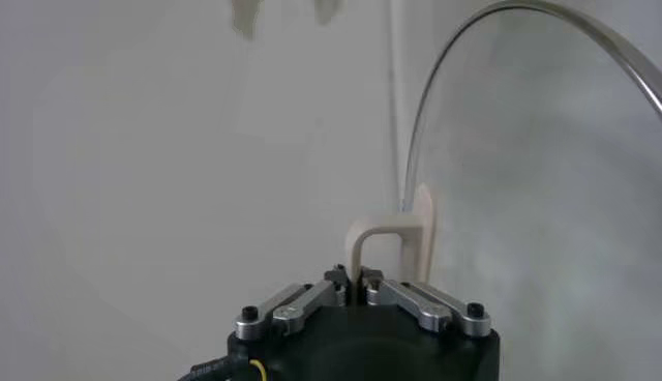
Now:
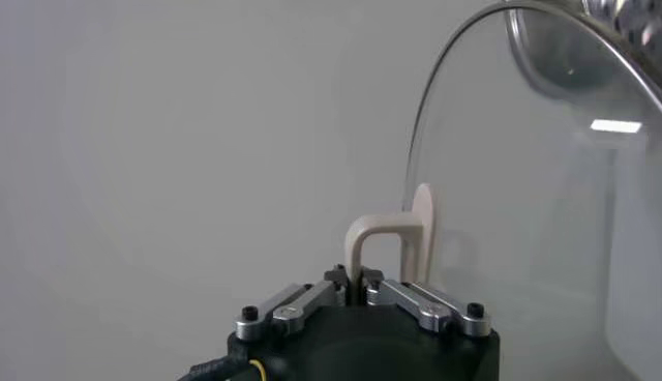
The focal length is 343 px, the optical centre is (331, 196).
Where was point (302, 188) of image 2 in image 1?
[83, 149]
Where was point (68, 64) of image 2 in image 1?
out of view
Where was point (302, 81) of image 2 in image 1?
[61, 20]
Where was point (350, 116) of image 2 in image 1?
[126, 64]
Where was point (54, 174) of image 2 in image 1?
out of view
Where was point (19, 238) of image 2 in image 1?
out of view
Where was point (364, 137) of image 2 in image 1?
[146, 88]
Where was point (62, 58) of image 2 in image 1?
out of view
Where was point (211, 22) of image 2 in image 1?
out of view
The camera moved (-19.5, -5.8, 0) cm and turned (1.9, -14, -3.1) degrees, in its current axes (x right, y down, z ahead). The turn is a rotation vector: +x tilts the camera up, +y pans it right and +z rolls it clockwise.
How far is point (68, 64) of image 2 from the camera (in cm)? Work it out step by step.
In image 1: out of view, so can't triangulate
Depth by eye ~ 63.6 cm
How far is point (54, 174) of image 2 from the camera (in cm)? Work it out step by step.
In image 1: out of view, so can't triangulate
Depth by eye ~ 69.5 cm
